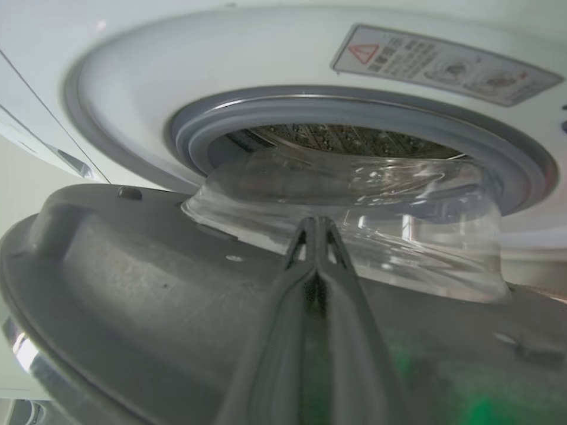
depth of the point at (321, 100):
15.6 cm.
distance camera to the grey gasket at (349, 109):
15.8 cm.
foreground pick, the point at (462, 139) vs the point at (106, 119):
The point at (462, 139).
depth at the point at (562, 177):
17.4 cm.
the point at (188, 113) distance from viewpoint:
19.5 cm.
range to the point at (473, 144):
16.0 cm.
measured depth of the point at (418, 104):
14.3 cm.
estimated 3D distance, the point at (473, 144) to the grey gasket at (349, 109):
7.7 cm.
